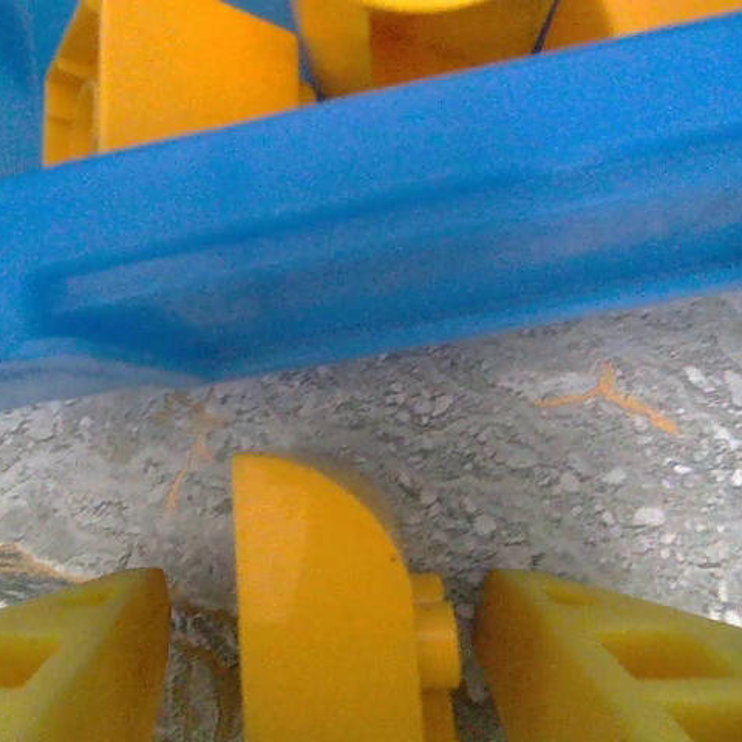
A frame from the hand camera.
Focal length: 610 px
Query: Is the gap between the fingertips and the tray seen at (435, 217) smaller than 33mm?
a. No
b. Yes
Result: a
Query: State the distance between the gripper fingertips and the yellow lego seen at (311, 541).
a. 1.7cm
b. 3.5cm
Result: b
